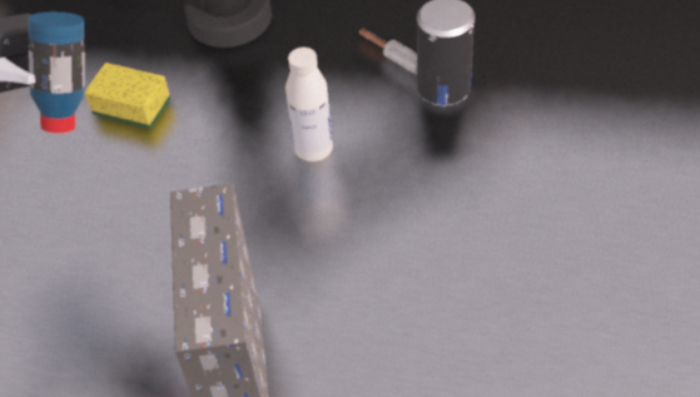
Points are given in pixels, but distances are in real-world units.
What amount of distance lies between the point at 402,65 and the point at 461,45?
0.13m

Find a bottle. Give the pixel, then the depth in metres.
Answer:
(308,107), 1.125 metres

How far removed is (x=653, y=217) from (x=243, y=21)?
0.57 meters

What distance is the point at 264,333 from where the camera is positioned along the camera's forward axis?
3.453ft

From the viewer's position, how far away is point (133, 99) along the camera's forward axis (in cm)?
122.4

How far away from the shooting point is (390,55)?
1284mm

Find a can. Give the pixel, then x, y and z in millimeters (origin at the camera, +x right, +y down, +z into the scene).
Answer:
[445, 50], at (110, -171, 1166)

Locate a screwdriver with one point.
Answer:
(395, 51)

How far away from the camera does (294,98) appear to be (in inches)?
44.07

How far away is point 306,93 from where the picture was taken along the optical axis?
43.79 inches

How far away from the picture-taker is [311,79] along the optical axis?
110.5 centimetres

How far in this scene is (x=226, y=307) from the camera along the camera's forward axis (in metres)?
0.84

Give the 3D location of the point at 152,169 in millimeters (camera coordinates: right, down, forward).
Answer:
(-241, -35, 1204)

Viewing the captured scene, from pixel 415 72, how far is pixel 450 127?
0.312ft

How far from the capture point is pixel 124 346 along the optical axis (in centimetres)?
105.1

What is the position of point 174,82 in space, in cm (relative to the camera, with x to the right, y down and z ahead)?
(-23.0, -15.3, 129.7)
